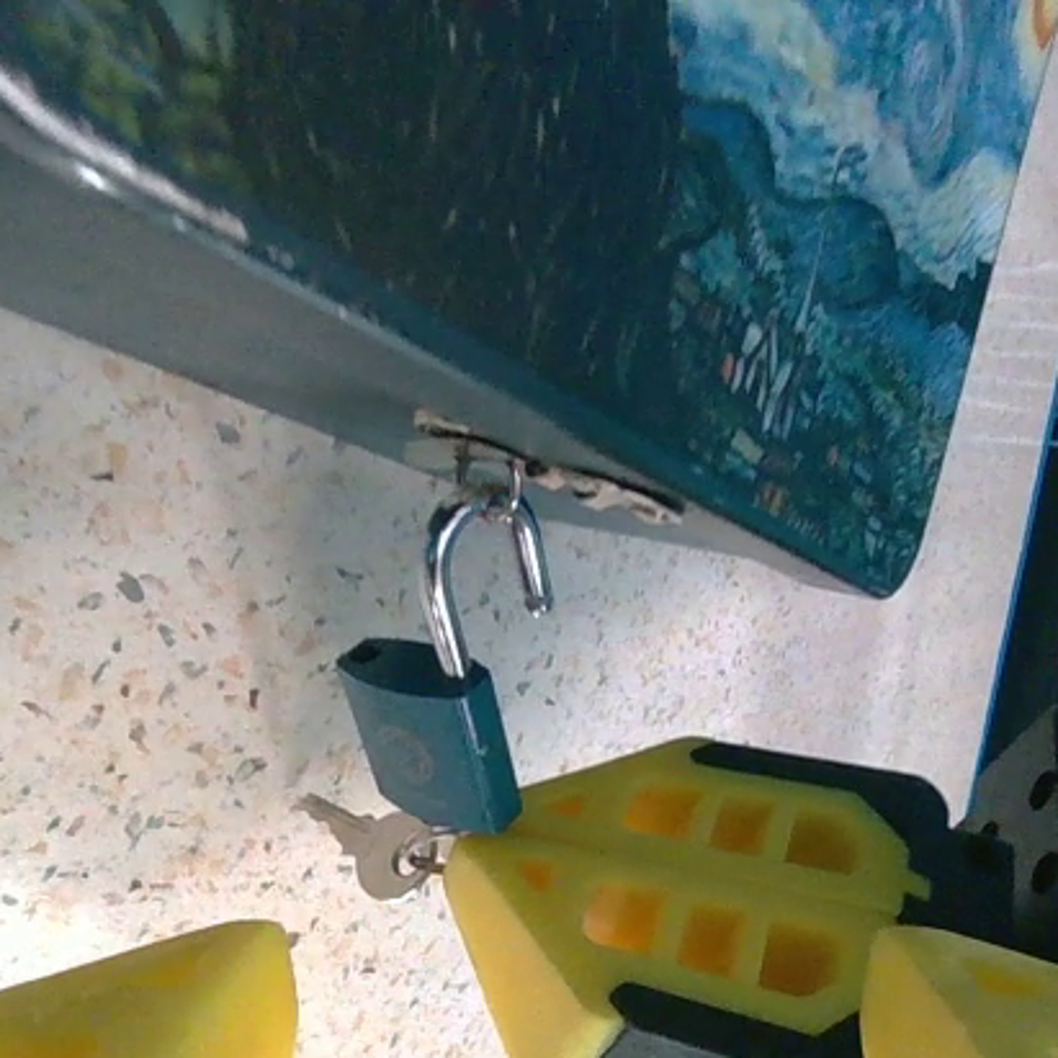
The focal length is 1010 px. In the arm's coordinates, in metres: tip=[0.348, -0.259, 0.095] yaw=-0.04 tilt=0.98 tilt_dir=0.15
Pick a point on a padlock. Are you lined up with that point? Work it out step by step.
Padlock: at (423, 701)
Spot straight below the gripper: (86, 748)
Gap right in the picture ~ 0.025 m
Gap up in the picture ~ 0.009 m
Picture right, in the arm's axes = (cos(yaw), sin(yaw)) = (cos(-0.04), sin(-0.04)) = (0.999, -0.040)
Picture up, in the arm's axes = (-sin(yaw), cos(yaw)) = (0.040, 0.999)
Move = gap right * picture right + gap up * picture up = 0.025 * (0.999, -0.040) + 0.009 * (0.040, 0.999) = (0.025, 0.008) m
Target = tip + move = (0.348, -0.259) + (0.025, 0.008) = (0.373, -0.251) m
Length of the move = sqrt(0.025**2 + 0.008**2) = 0.026 m
Lined up (within 0.02 m)? 0.026 >= 0.02, so no
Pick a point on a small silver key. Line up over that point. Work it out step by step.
Small silver key: at (384, 843)
Spot straight below the gripper: (86, 748)
Gap right in the picture ~ 0.030 m
Gap up in the picture ~ -0.020 m
Picture right, in the arm's axes = (cos(yaw), sin(yaw)) = (cos(-0.04), sin(-0.04)) = (0.999, -0.040)
Picture up, in the arm's axes = (-sin(yaw), cos(yaw)) = (0.040, 0.999)
Move = gap right * picture right + gap up * picture up = 0.030 * (0.999, -0.040) + (-0.020) * (0.040, 0.999) = (0.029, -0.021) m
Target = tip + move = (0.348, -0.259) + (0.029, -0.021) = (0.377, -0.280) m
Length of the move = sqrt(0.029**2 + (-0.021)**2) = 0.036 m
Lined up before the move (within 0.02 m)? 0.036 >= 0.02, so no
